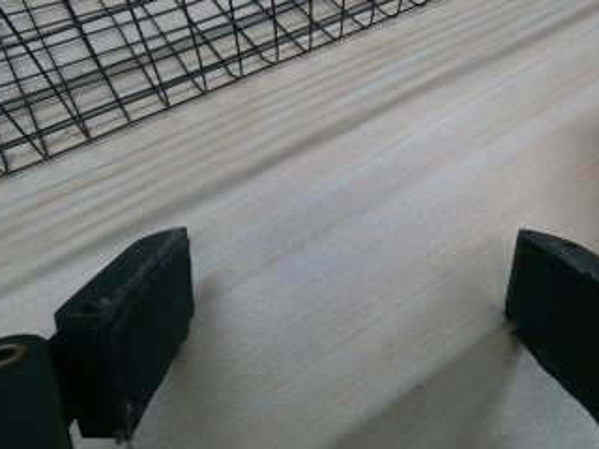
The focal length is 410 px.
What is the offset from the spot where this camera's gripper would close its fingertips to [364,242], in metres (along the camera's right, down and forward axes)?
(0.005, -0.002, 0.002)

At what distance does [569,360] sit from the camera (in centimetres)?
7.3

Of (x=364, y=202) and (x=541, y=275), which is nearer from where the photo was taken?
(x=541, y=275)

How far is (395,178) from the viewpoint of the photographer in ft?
0.409

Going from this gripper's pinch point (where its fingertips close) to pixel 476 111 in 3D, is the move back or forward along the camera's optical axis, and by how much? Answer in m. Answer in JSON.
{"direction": "forward", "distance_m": 0.024}

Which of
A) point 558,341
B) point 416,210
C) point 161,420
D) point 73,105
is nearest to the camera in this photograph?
point 558,341

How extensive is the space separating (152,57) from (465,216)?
125 millimetres

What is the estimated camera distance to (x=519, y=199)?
0.394ft

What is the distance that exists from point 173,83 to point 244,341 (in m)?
0.094

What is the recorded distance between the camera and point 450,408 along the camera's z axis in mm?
94

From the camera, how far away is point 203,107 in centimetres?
14.0

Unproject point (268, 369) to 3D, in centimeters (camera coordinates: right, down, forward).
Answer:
(-0.8, 3.6, 10.0)

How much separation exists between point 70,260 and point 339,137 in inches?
3.47

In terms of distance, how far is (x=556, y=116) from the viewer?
13.5 centimetres

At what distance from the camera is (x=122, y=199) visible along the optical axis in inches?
4.89

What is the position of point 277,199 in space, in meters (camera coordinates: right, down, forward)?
(-0.006, -0.008, 0.122)

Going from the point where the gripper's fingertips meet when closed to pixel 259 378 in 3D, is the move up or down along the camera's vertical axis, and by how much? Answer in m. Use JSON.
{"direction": "down", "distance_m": 0.030}

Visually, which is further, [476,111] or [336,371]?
[476,111]

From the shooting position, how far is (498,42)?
0.500 ft

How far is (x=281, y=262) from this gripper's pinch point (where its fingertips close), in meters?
0.019

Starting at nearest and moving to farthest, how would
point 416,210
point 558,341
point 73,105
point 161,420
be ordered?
1. point 558,341
2. point 161,420
3. point 416,210
4. point 73,105

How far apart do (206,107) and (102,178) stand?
0.041 meters

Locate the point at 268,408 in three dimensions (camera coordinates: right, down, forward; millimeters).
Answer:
(-7, 44, 96)

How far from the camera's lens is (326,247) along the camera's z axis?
4.51 inches

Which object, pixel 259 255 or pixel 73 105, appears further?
pixel 73 105

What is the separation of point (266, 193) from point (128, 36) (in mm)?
93

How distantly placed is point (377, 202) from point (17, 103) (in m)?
0.129
